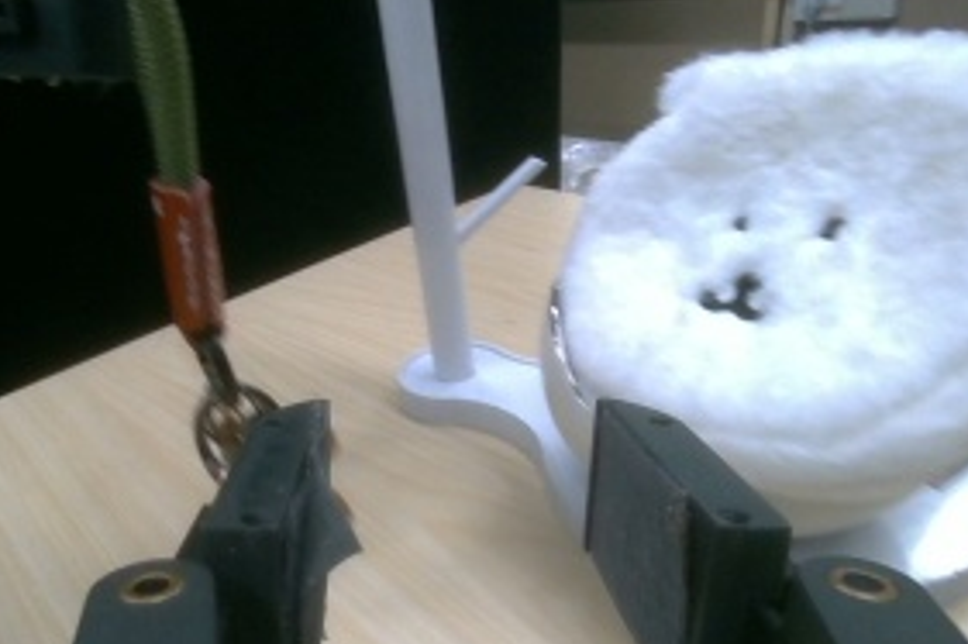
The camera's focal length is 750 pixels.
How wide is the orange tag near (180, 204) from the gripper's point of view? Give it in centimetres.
roughly 1.3 centimetres
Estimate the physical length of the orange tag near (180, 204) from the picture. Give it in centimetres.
Best guess, 3.5 centimetres.
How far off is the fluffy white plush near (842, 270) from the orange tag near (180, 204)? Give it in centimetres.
Close to 16.3 centimetres.
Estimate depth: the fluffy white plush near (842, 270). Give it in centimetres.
That's 18.8 centimetres.
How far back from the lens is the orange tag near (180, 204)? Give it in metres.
Close to 0.168 metres.
